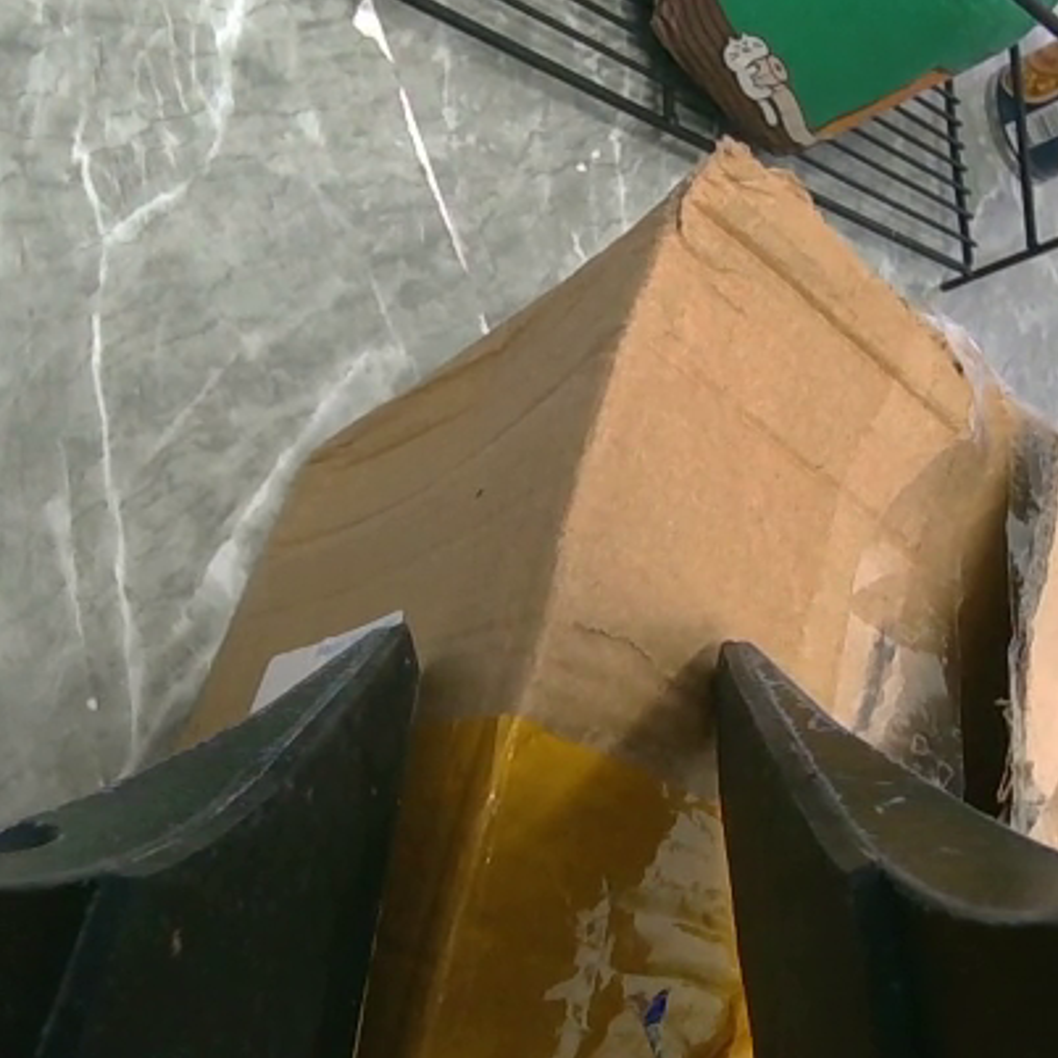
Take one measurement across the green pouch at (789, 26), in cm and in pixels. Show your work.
Physical span ≈ 13.6 cm
Edges: (654, 26), (1030, 26)
Apparent span = 1030 - 654 = 376 px
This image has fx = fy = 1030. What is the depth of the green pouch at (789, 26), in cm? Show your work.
Depth = focal length × physical span / apparent span = 1030 × 13.6 / 376 = 37.3 cm
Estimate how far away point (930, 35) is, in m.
0.363
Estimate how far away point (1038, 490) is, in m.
0.196
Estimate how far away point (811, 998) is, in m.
0.079
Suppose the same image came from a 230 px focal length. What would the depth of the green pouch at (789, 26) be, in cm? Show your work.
Depth = focal length × physical span / apparent span = 230 × 13.6 / 376 = 8.3 cm
